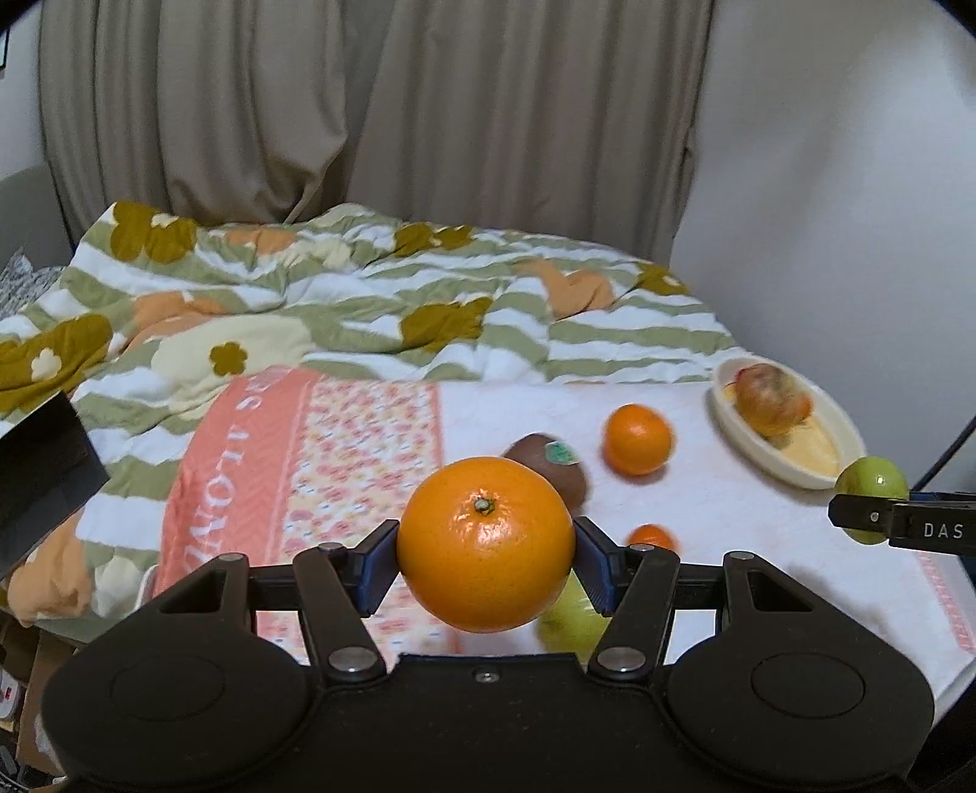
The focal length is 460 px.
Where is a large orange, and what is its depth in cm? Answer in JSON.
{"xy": [486, 540], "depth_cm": 12.0}
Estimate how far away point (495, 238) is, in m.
1.182
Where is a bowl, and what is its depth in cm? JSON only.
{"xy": [835, 422], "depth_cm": 41.9}
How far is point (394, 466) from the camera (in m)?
0.324
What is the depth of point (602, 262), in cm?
119.3
